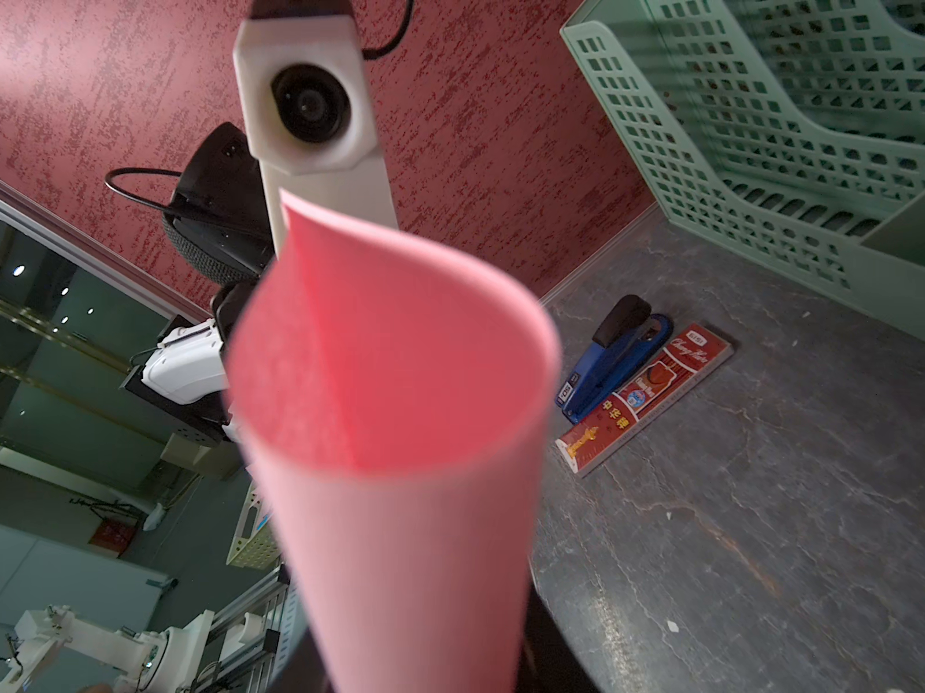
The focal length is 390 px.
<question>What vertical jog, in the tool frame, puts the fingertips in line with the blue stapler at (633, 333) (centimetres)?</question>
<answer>down: 10.2</answer>
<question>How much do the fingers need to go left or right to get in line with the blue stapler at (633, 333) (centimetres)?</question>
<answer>right: 23.3</answer>
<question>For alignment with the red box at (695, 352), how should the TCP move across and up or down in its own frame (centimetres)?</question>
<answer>right: 27.3; down: 10.0</answer>
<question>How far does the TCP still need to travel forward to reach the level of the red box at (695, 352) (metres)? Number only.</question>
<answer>0.288</answer>
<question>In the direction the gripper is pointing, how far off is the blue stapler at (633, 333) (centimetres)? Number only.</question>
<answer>33.3</answer>
